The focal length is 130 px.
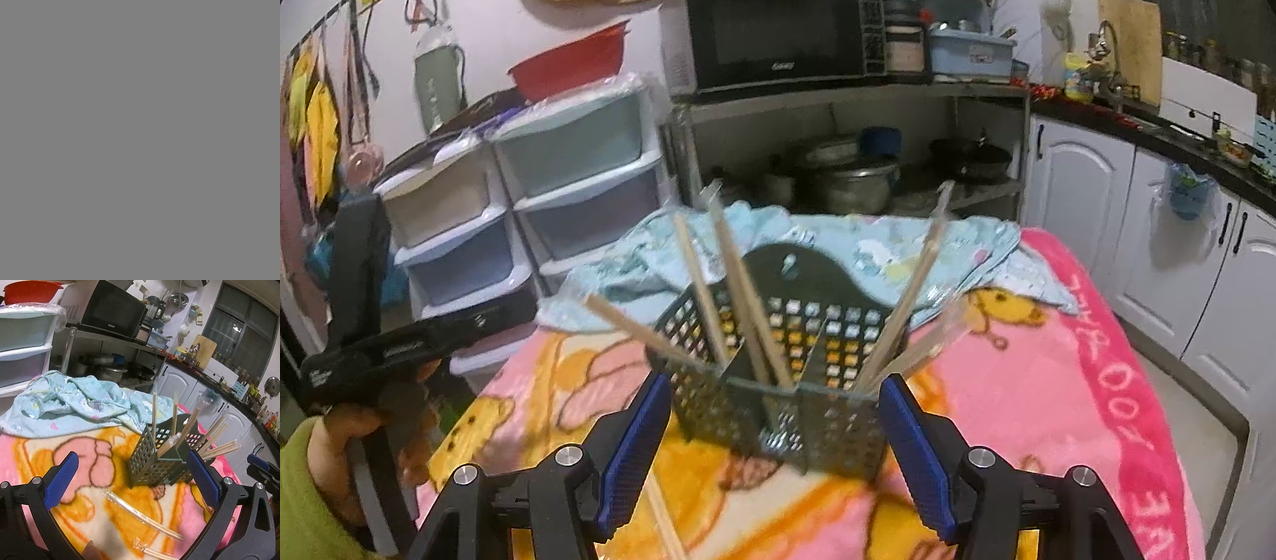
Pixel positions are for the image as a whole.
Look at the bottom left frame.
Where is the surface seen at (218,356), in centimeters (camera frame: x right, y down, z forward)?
(117.4, -91.8, 154.3)

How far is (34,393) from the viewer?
303mm

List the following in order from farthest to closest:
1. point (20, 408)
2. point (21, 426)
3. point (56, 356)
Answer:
point (56, 356) > point (20, 408) > point (21, 426)

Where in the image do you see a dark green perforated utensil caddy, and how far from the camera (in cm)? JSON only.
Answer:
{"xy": [152, 465], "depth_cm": 21.5}

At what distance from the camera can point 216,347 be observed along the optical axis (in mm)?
1583

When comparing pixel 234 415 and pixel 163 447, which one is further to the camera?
pixel 234 415

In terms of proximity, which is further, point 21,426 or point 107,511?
point 21,426

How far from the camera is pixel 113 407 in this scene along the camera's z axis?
15.21 inches

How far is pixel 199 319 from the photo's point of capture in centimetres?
140.8

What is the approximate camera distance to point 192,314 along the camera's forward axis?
1.320 m

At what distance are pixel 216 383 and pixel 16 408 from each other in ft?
6.234

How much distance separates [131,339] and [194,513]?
98.5 cm

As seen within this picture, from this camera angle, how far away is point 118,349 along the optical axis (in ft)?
3.986

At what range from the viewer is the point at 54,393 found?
0.327 metres

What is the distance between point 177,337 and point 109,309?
1384 mm

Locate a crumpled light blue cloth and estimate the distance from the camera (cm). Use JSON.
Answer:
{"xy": [70, 405], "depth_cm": 32.3}

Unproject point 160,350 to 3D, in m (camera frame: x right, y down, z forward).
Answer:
(0.234, -0.755, 1.293)

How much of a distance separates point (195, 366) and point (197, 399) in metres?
0.662

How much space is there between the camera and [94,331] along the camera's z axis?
52.4 centimetres
